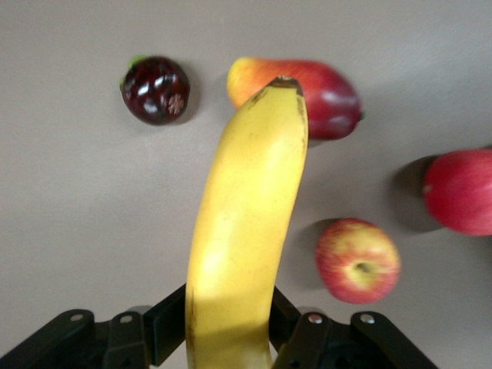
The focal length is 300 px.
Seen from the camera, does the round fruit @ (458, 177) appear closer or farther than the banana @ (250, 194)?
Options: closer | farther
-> farther
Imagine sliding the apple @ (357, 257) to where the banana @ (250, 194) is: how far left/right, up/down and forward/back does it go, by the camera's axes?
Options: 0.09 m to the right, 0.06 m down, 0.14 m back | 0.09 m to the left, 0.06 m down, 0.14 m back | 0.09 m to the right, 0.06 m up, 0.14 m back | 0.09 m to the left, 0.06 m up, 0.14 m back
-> 0.09 m to the left, 0.06 m up, 0.14 m back
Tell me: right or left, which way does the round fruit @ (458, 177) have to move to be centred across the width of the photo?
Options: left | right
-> left
